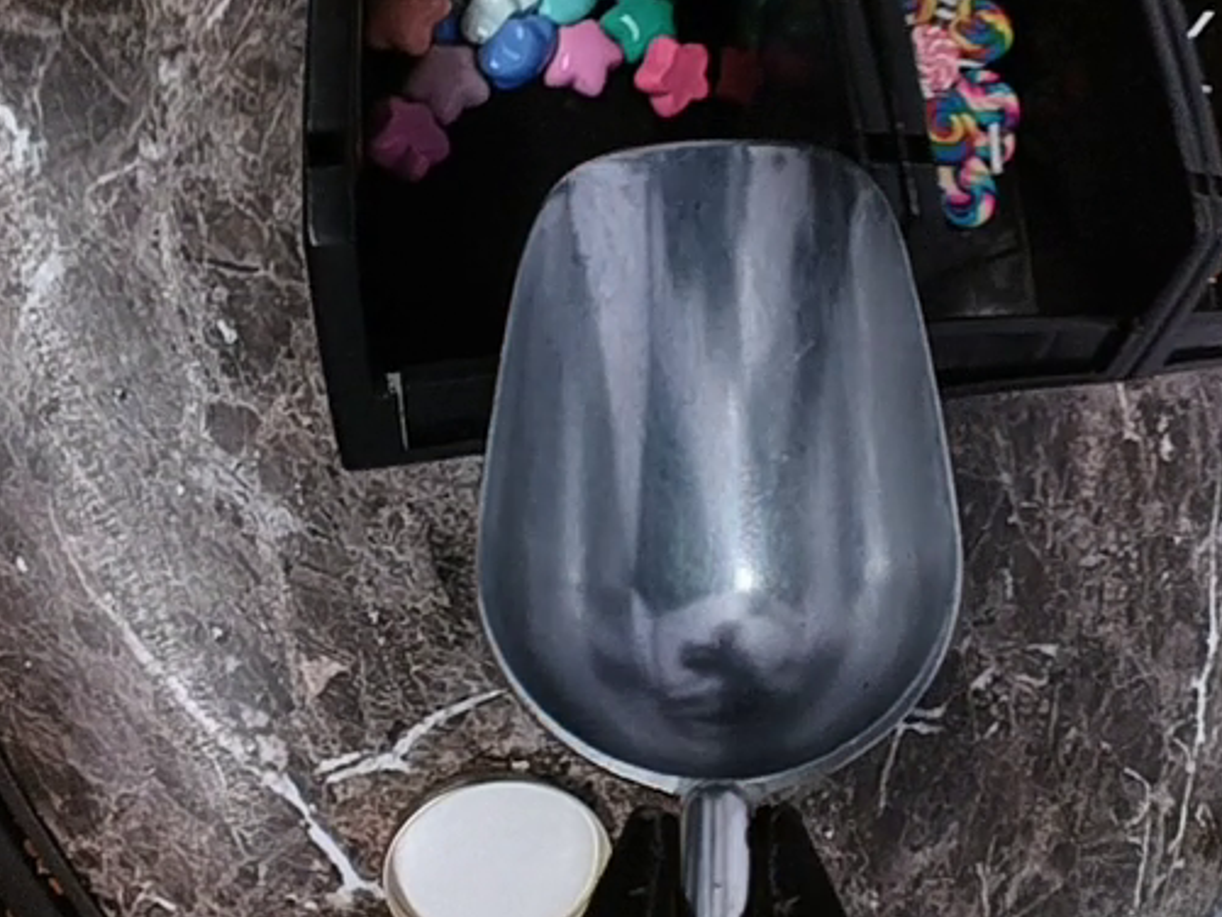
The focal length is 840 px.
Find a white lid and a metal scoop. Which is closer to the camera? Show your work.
White lid: pixel (496, 864), depth ≈ 27.2 cm
Metal scoop: pixel (718, 549), depth ≈ 11.1 cm
Compare the depths: 11.1 < 27.2
Answer: metal scoop
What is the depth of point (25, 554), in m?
0.20
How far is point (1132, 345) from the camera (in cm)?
24.5
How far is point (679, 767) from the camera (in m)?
0.09
